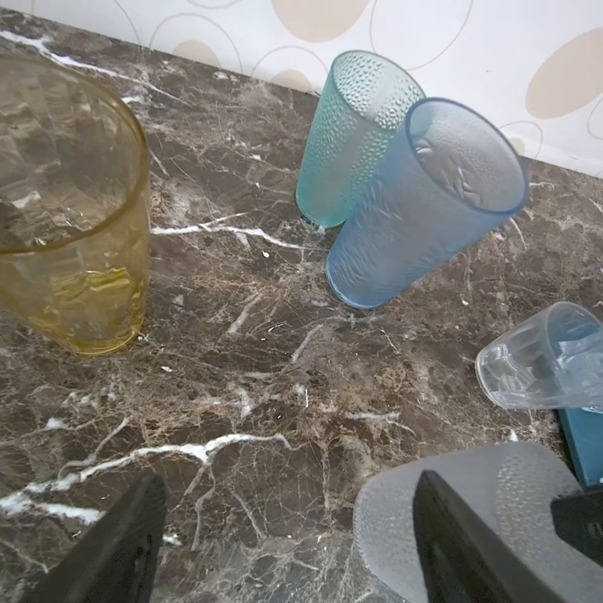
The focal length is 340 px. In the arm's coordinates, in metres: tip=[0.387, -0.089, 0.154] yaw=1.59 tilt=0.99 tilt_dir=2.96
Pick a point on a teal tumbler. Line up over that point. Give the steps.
Teal tumbler: at (369, 93)
Where the gripper would land: (223, 493)
Error right in the picture ≈ 0.084 m
Error up in the picture ≈ 0.270 m
Picture right, in the arm's axes = (cos(yaw), sin(yaw)) = (cos(1.59), sin(1.59)) = (-0.019, 1.000)
Picture up, in the arm's axes = (-sin(yaw), cos(yaw)) = (-1.000, -0.019)
Move = error right * picture right + error up * picture up = 0.084 * (-0.019, 1.000) + 0.270 * (-1.000, -0.019) = (-0.272, 0.079) m
New position = tip + move = (0.387, -0.089) + (-0.272, 0.079) = (0.115, -0.010) m
Distance to move = sqrt((-0.272)^2 + 0.079^2) = 0.283 m
Lined up already (within 0.02 m)? 0.283 >= 0.02, so no
